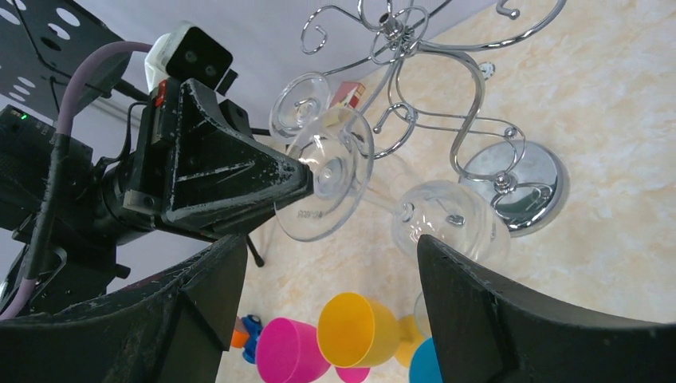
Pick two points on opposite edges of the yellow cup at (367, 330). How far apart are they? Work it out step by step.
Actual size ≈ 9.8 cm
Endpoints: (317, 330), (398, 330)
Size in the image = 398 − 317 = 81 px
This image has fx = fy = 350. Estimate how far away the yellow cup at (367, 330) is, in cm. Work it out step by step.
Distance = focal length × actual size / size in the image = 350 × 9.8 / 81 = 42.3 cm
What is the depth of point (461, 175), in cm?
52.1
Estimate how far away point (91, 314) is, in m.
0.065
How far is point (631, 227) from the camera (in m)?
0.396
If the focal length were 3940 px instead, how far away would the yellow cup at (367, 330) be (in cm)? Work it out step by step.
Distance = focal length × actual size / size in the image = 3940 × 9.8 / 81 = 476.7 cm
